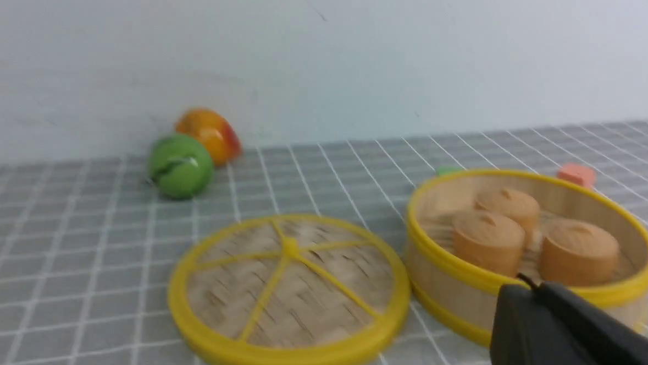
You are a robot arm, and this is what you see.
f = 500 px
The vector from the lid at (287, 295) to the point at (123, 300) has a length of 155 mm.
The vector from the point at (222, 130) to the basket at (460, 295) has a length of 418 mm.
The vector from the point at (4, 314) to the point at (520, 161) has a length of 668 mm.
